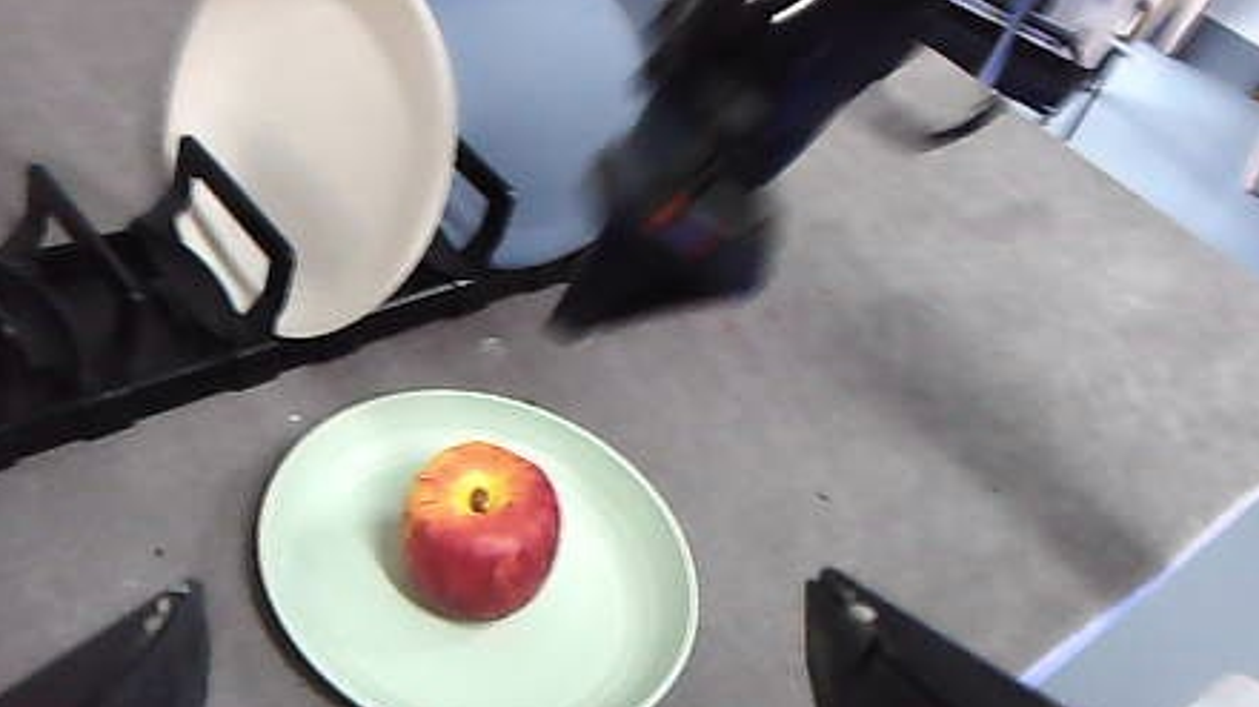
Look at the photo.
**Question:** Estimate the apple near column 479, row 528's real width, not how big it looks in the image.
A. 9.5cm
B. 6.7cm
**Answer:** B

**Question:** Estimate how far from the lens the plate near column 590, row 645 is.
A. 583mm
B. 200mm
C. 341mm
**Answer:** A

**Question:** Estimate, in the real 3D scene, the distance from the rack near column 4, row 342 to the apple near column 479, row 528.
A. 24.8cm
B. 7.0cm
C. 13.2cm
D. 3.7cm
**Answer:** A

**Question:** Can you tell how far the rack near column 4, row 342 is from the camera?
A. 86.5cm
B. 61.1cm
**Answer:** B

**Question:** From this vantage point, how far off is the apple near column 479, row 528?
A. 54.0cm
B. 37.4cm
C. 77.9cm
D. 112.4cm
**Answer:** A

